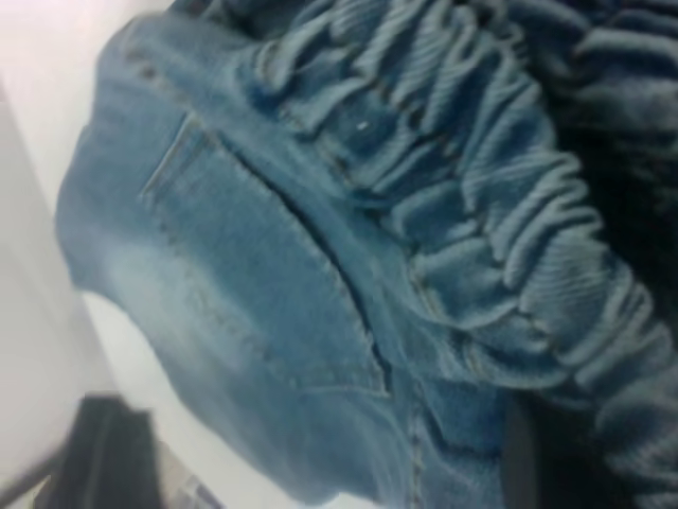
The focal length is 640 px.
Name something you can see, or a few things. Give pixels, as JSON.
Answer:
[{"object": "ruched elastic", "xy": [498, 191]}]

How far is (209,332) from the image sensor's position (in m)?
0.334

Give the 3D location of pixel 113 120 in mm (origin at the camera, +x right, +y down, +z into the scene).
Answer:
(-86, -55, 253)

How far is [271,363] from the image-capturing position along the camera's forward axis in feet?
0.976

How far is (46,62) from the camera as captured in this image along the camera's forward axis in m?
0.329

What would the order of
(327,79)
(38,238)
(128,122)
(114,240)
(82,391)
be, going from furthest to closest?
(82,391) > (38,238) > (114,240) > (128,122) > (327,79)

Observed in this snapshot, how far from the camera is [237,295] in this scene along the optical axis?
0.911 feet

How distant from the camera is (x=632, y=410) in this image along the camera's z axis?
0.354ft

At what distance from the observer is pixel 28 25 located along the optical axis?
319 mm

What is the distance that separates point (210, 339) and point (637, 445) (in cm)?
26.0

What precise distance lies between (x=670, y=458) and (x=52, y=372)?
90.5 centimetres

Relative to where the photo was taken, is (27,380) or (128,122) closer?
(128,122)

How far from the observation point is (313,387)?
0.903 feet

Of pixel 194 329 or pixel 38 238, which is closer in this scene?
pixel 194 329

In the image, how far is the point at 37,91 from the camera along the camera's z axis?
369mm

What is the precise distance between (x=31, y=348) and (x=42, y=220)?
23.2 cm

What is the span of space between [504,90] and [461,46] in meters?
0.012

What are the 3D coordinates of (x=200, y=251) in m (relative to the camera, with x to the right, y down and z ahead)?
(-0.057, -0.004, 0.277)
